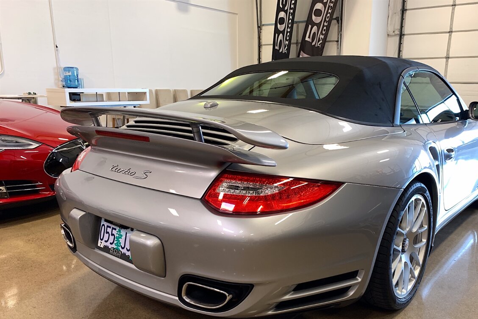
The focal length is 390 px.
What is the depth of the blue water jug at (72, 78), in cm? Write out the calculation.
Edge pixels: (71, 66), (71, 88)
Actual size ≈ 40.8 cm
Size in the image = 88 - 66 = 22 px
Distance from the camera = focal length * actual size / size in the image = 390 * 40.8 / 22 = 723.3 cm
